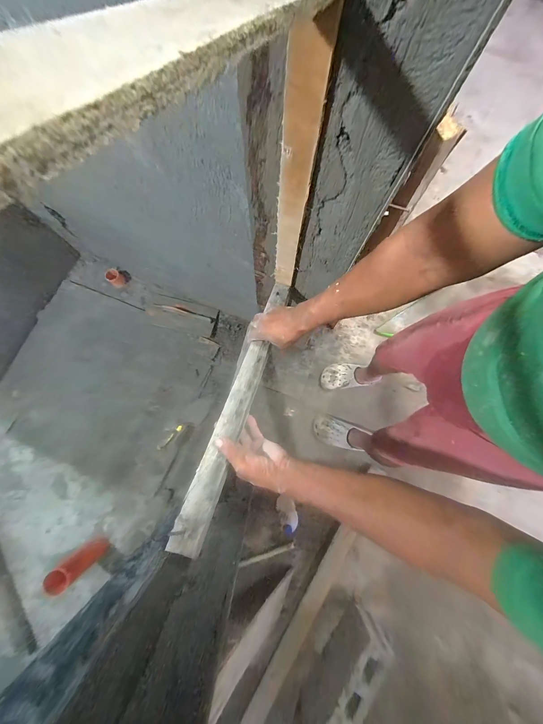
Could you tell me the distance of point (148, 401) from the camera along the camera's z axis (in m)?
1.215

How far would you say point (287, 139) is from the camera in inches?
12.98

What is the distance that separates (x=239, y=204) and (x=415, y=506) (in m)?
0.604

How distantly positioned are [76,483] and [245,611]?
35.90 inches

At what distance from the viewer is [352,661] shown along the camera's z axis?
3.416ft

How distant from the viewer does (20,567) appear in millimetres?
1083

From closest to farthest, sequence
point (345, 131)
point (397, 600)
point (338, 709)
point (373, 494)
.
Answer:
1. point (345, 131)
2. point (373, 494)
3. point (338, 709)
4. point (397, 600)

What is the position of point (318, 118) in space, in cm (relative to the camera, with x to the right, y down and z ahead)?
(5.2, -27.2, 29.1)

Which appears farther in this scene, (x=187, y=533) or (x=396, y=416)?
(x=396, y=416)

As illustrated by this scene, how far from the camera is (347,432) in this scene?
3.770ft

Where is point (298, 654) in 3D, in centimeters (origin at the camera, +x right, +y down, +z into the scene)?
(10.5, 113.6, 101.1)

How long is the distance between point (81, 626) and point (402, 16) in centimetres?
59.4

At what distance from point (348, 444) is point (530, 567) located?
989 millimetres

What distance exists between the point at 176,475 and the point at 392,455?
0.888m

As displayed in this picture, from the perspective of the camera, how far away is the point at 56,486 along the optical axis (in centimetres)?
118.4

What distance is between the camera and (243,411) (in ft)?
1.613

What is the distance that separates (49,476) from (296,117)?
62.19 inches

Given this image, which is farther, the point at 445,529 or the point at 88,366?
the point at 88,366

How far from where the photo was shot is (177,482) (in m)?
1.126

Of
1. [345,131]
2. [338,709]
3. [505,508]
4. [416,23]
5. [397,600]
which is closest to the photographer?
[416,23]

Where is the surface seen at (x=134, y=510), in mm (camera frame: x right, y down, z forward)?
(-613, 665, 1164)

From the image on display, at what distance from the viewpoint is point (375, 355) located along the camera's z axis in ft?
3.076

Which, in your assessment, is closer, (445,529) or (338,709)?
(445,529)
